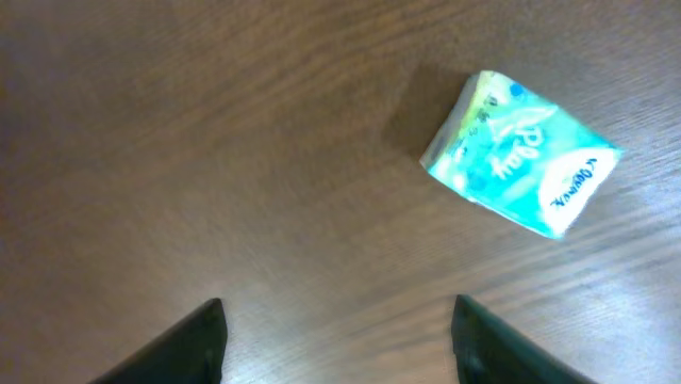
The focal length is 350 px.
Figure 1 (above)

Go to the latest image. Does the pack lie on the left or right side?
right
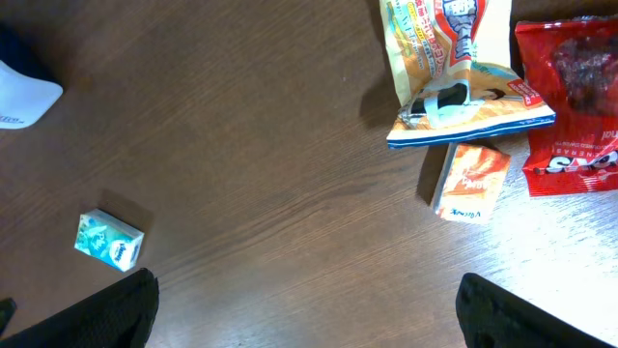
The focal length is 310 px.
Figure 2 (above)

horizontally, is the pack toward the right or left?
left
